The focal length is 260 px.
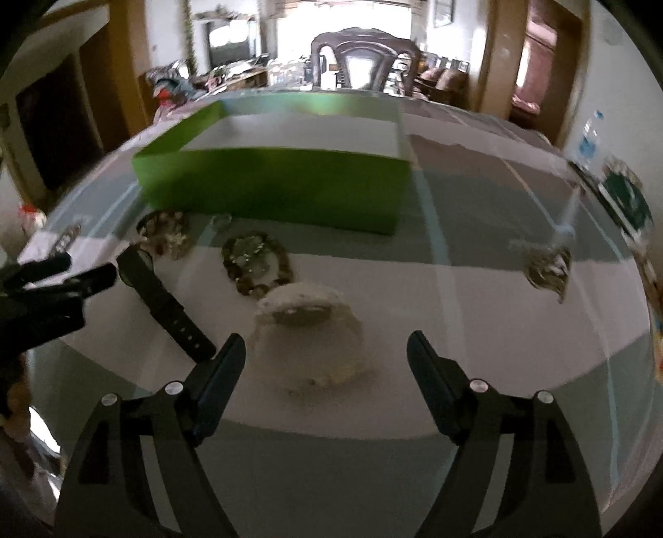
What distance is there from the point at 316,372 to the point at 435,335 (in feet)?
0.28

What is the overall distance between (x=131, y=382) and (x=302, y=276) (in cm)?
15.6

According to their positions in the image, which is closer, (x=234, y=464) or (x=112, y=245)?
(x=234, y=464)

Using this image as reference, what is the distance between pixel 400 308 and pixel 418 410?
0.07 metres

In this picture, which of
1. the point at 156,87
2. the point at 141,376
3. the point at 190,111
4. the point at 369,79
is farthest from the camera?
the point at 156,87

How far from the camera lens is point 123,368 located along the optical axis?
0.13 metres

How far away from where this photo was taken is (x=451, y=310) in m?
0.17

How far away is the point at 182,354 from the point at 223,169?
150mm

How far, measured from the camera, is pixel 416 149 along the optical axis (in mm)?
341

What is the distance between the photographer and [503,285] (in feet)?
0.61

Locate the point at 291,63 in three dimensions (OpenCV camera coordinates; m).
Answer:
(-0.660, -3.799, 3.554)

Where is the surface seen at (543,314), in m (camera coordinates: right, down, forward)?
(0.194, 0.041, 0.165)

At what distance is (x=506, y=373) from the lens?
0.452 feet

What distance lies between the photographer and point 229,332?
16.1 cm

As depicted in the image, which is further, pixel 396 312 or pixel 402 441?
pixel 396 312

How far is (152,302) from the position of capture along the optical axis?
13.5cm

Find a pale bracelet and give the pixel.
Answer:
[309, 327]

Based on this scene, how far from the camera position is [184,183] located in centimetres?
21.0
